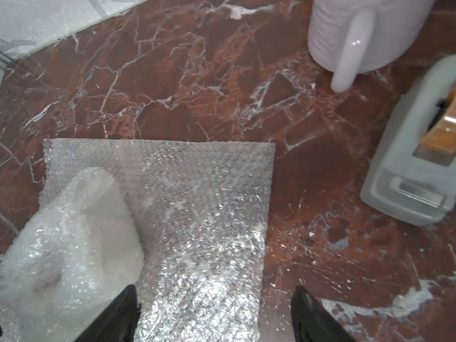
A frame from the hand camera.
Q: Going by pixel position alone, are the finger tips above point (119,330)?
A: yes
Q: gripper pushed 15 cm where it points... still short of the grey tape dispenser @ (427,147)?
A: no
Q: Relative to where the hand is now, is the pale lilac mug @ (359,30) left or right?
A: right
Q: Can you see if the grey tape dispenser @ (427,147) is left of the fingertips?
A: no
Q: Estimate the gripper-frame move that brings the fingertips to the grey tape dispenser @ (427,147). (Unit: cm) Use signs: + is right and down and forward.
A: 16, -4, 9
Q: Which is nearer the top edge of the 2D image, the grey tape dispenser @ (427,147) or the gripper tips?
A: the grey tape dispenser @ (427,147)
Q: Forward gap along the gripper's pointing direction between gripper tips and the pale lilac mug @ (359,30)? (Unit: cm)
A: 12
